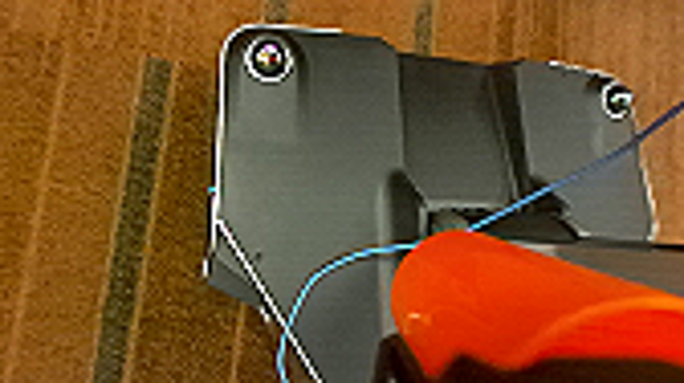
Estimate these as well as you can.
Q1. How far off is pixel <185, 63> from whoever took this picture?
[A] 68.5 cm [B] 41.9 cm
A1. [A]

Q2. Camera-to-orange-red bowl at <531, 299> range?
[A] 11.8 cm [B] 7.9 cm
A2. [A]

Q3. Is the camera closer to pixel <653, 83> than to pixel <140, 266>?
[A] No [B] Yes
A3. [A]

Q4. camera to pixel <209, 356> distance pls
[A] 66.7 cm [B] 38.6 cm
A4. [A]

